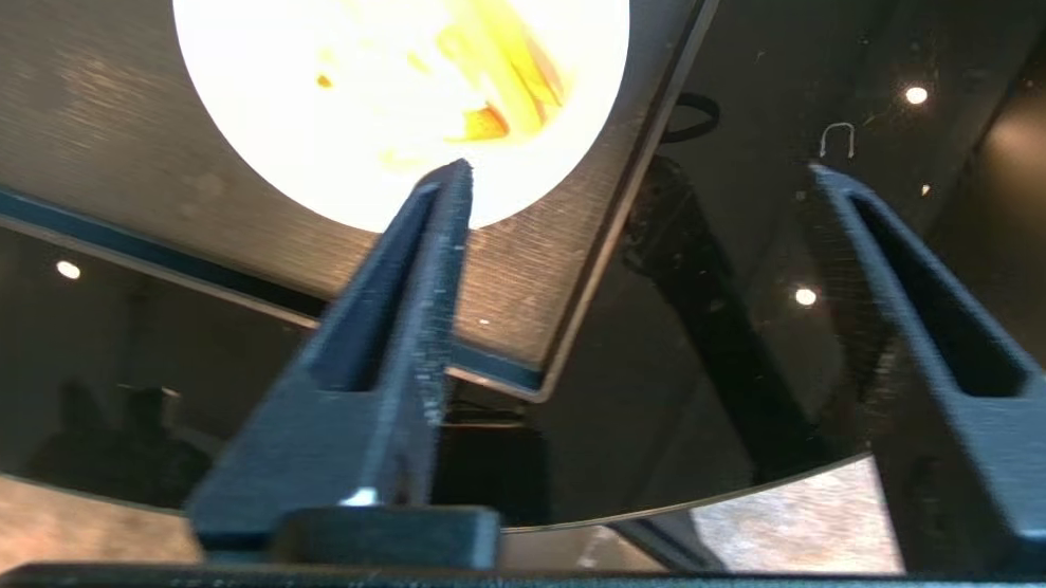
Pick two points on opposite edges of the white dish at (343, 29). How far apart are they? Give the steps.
Actual size: about 12.5 cm
Edges: (177, 29), (627, 29)
Size in the image = 627 - 177 = 450 px
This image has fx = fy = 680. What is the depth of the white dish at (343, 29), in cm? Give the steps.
Depth = focal length * actual size / size in the image = 680 * 12.5 / 450 = 18.9 cm
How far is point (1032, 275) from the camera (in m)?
0.26
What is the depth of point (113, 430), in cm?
27.2
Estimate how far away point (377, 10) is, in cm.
21.7
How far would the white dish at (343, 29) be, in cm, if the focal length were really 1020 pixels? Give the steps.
Depth = focal length * actual size / size in the image = 1020 * 12.5 / 450 = 28.3 cm
